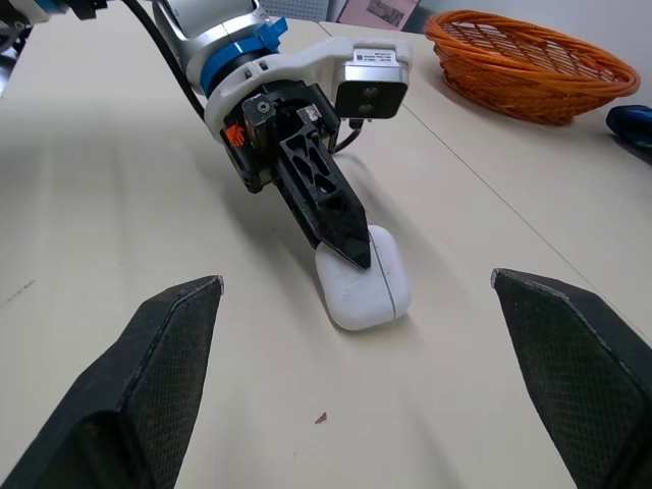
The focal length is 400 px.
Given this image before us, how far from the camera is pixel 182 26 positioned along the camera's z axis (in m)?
0.213

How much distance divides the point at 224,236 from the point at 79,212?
0.087 m

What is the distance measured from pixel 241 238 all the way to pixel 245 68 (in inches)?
3.87

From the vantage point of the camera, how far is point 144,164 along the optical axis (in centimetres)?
28.3

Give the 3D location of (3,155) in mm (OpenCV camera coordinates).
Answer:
(-213, -59, 257)

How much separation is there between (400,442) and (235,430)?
7.3 cm

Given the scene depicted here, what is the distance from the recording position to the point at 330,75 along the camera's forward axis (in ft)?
0.703

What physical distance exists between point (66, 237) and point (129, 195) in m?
0.049

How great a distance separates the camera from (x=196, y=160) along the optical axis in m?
0.300

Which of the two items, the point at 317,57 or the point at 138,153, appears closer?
the point at 317,57

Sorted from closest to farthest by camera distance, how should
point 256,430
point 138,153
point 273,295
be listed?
point 256,430
point 273,295
point 138,153

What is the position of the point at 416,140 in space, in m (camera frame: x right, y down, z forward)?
(0.092, -0.111, 0.417)

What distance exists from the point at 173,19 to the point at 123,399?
0.223 m

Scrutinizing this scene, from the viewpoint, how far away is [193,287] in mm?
91

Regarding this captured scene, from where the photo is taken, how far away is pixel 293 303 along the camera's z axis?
219 mm

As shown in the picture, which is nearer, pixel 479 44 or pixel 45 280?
pixel 45 280

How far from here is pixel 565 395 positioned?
7.5 cm

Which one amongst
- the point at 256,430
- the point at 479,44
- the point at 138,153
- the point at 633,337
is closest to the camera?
the point at 633,337

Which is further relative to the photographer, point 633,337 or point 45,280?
point 45,280

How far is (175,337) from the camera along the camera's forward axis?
0.074 metres

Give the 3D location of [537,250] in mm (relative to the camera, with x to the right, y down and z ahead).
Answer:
(167, 3, 316)

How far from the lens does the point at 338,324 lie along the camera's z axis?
0.704ft

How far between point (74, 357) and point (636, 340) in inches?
7.80
